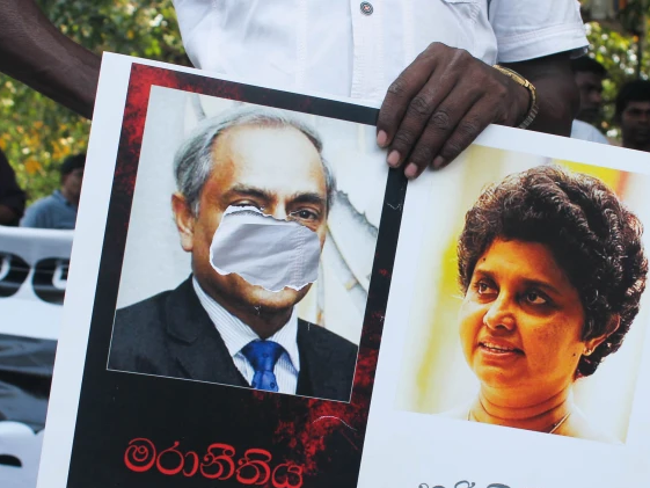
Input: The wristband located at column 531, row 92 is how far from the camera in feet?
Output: 5.1
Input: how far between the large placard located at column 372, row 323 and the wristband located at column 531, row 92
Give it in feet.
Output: 1.0
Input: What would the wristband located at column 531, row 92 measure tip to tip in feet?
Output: 0.2
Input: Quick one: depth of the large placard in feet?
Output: 4.7
